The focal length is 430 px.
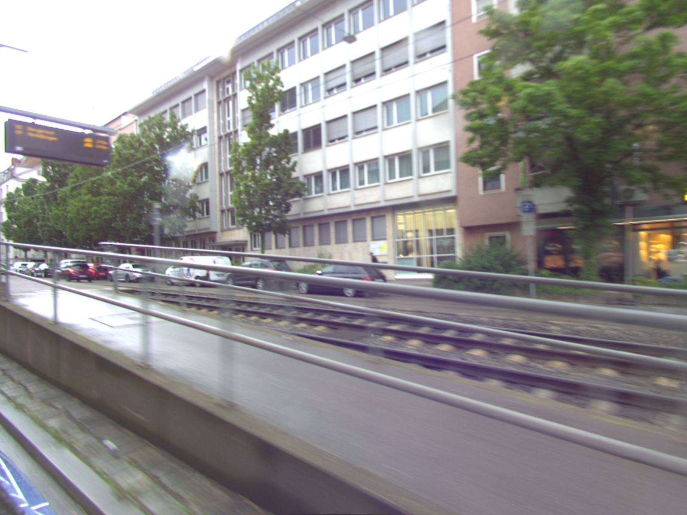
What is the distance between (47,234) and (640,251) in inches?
2146

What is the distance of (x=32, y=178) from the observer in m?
68.2

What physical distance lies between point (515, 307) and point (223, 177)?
2787 centimetres

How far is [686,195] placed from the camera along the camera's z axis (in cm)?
1343

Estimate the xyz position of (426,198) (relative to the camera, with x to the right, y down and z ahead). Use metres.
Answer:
(4.38, -3.04, 22.76)

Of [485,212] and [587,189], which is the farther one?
[485,212]

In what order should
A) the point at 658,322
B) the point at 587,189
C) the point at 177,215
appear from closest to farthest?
1. the point at 658,322
2. the point at 587,189
3. the point at 177,215

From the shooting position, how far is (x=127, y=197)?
32.3m

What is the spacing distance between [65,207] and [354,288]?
3844 centimetres

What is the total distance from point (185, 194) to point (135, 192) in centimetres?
350

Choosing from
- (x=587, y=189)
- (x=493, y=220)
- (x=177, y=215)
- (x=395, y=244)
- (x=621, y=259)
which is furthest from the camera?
(x=177, y=215)

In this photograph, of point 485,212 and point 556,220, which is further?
point 485,212

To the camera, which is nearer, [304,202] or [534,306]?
[534,306]

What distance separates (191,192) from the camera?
111 feet

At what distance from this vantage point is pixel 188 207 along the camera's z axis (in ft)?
112

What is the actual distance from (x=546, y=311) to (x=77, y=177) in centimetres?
4675

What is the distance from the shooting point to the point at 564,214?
714 inches

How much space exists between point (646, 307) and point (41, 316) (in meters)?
15.3

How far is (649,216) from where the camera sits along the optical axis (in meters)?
15.7

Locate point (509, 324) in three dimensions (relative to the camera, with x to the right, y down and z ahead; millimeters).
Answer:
(3789, 1484, 9743)

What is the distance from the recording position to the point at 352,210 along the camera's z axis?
2609 centimetres

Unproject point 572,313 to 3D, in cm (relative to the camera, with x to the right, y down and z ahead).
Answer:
(699, 166, 1306)

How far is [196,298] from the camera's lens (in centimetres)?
1813
